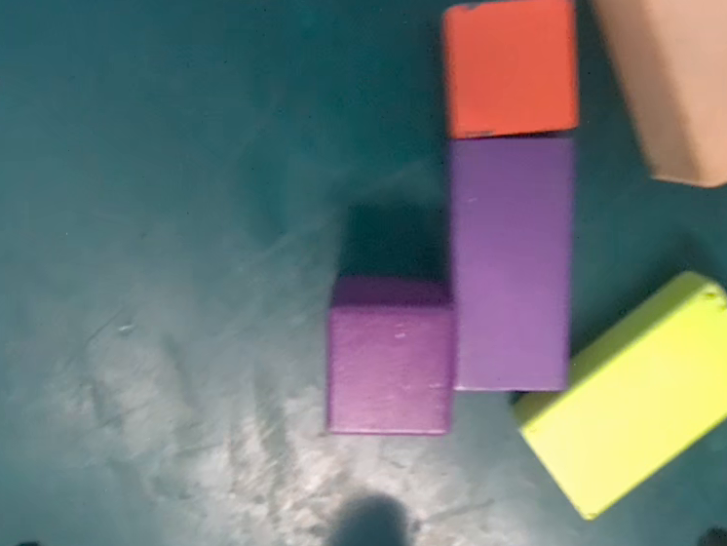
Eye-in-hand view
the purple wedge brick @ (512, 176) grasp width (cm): 3.0
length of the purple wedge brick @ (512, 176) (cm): 5.9
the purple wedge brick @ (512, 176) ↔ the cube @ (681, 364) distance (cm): 6.2
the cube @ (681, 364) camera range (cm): 16.5
